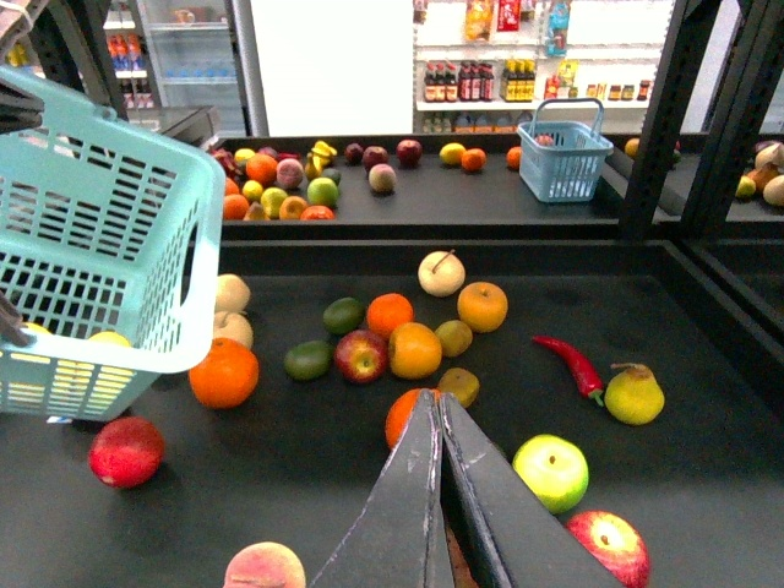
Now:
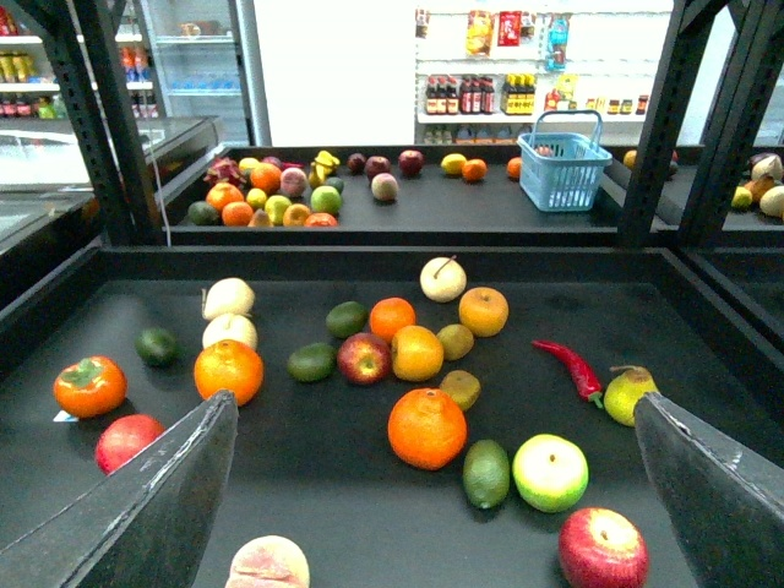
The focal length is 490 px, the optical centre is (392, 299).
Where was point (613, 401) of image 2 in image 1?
[614, 399]
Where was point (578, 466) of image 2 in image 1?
[578, 467]
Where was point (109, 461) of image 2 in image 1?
[103, 466]
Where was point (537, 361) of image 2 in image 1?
[536, 358]
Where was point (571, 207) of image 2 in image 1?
[571, 198]
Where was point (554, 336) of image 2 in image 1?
[554, 331]
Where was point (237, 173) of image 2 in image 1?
[232, 164]
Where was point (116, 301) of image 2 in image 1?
hidden
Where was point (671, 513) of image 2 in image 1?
on the gripper
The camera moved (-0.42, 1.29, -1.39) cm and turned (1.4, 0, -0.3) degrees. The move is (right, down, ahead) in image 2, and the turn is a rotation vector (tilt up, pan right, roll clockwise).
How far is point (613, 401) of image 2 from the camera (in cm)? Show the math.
In image 1: (614, 399)
Lens distortion: small
With the camera's turn undone = (614, 399) rotated by (-1.4, 0, 0.3) degrees = (615, 413)
Parallax in y = 413 - 401 = 12 px
Pixels from centre = 413 - 299 = 114 px
Depth = (focal length * move down - pixels from centre * move ahead) / parallax = (490 * 1.29 - 114 * (-1.39)) / 12 = (632.1 - (-158.46)) / 12 = 790.56 / 12 = 65.9 cm
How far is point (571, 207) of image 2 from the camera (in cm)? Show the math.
In image 1: (571, 198)
Lens distortion: small
With the camera's turn undone = (571, 198) rotated by (-1.4, 0, 0.3) degrees = (571, 211)
Parallax in y = 211 - 207 = 4 px, too small to triangulate
Depth by eye: about 143.2 cm
